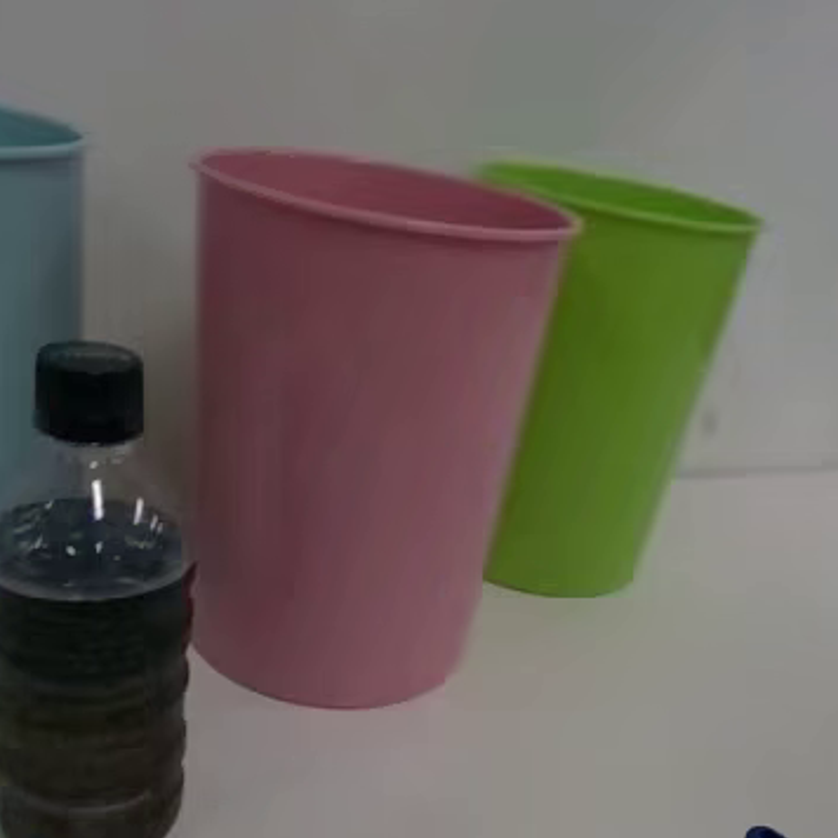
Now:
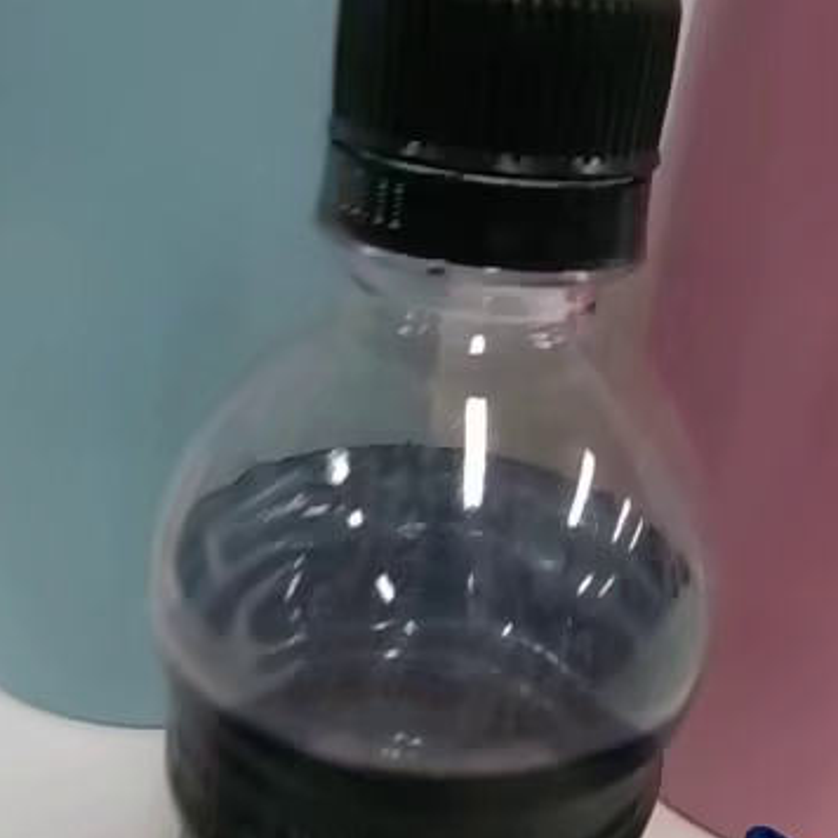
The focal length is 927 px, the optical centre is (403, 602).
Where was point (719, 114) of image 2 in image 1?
[205, 330]
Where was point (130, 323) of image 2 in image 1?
out of view
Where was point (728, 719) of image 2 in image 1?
[266, 623]
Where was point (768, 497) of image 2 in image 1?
[258, 506]
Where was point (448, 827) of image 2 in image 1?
[102, 624]
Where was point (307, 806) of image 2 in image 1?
[50, 624]
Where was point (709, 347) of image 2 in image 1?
[220, 436]
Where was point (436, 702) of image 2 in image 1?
[92, 579]
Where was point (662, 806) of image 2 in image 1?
[248, 684]
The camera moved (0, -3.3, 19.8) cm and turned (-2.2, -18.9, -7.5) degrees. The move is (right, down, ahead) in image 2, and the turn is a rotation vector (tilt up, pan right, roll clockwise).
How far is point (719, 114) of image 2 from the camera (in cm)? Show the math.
Same point in image 1: (205, 330)
Lens distortion: small
With the camera's turn undone = (205, 330) rotated by (2.2, 18.9, 7.5) degrees = (553, 290)
Disparity in y = 290 - 114 = 176 px
Pixels from centre = 290 - 602 = -312 px
Depth = (focal length * move down - pixels from centre * move ahead) / disparity = (927 * (-3.3) - (-312) * 19.8) / 176 = (-3059.1 - (-6177.6)) / 176 = 3118.5 / 176 = 17.7 cm
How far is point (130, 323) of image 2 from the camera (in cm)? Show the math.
Same point in image 1: out of view, so can't triangulate
Depth: about 18.5 cm
